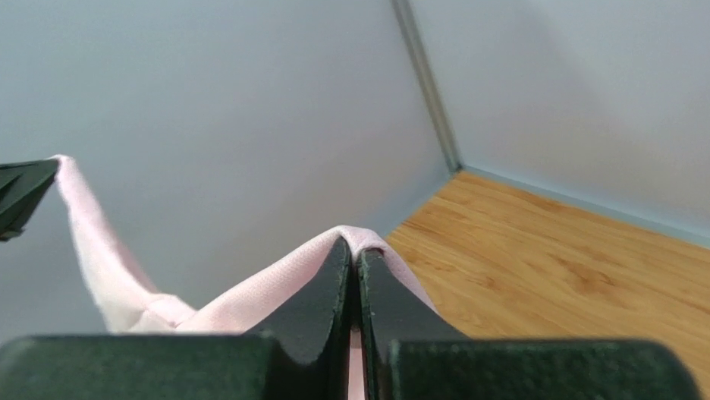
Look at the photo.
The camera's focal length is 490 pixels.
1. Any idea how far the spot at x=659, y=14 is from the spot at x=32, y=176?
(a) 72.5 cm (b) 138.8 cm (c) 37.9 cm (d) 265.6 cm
a
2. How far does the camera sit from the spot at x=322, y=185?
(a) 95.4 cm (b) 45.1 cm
a
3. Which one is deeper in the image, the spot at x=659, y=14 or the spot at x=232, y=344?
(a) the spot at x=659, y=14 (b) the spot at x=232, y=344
a
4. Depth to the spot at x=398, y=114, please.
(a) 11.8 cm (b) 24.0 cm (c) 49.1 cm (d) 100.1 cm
d
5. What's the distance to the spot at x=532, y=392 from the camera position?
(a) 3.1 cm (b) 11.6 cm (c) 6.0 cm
a
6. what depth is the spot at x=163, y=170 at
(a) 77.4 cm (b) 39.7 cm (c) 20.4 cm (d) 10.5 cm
a
